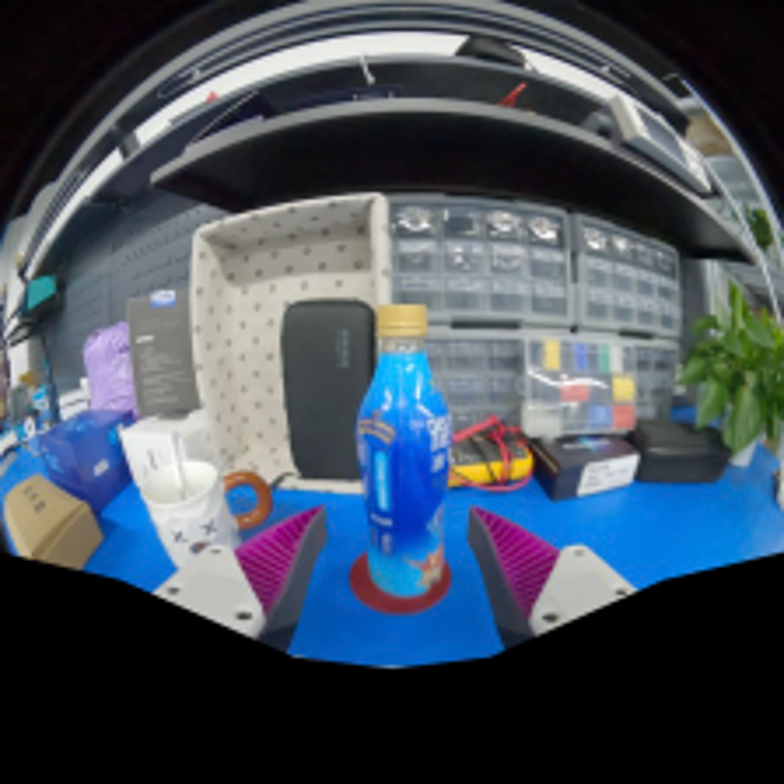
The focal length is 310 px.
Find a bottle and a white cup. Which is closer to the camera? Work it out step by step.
Bottle: at (404, 474), depth ≈ 17.4 cm
White cup: at (183, 467), depth ≈ 24.6 cm
Comparison: 17.4 < 24.6
Closer to the camera: bottle
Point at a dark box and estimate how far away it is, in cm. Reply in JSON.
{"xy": [582, 467], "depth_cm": 30.9}
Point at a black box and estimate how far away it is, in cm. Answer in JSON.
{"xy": [327, 386], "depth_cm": 34.0}
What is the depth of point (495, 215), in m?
0.366
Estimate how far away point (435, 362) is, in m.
0.428
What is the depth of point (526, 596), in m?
0.071
